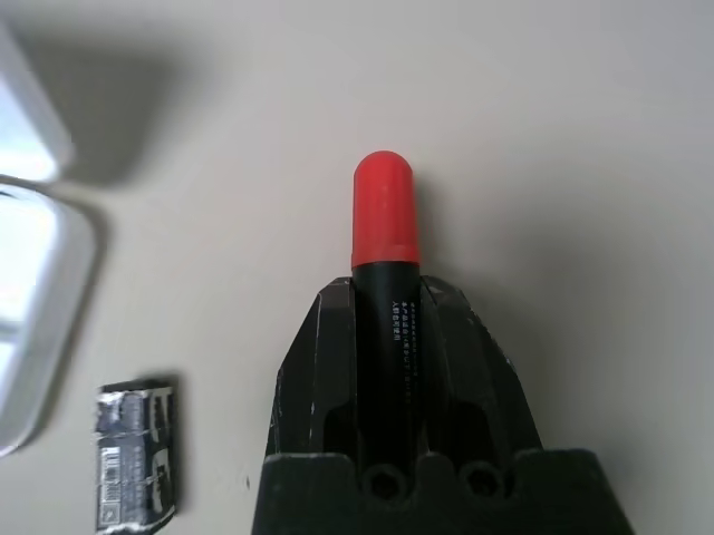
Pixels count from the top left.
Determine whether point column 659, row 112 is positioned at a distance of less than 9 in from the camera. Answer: yes
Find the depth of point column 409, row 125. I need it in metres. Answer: The depth is 0.156 m.
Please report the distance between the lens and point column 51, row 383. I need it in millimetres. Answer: Close to 145 mm.
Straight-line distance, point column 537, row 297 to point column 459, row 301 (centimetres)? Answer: Somewhere around 4.8 cm.
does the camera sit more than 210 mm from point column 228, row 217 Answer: no
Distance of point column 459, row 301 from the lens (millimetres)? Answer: The depth is 108 mm.
